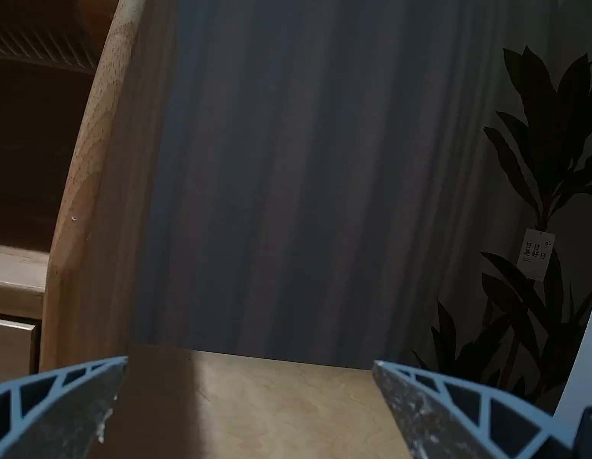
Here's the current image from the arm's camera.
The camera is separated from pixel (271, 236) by 1062 mm.
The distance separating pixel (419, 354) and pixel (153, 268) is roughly 901 mm.
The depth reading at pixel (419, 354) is 1225 mm.
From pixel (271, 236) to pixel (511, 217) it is 834 mm.
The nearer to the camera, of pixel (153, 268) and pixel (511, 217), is pixel (153, 268).
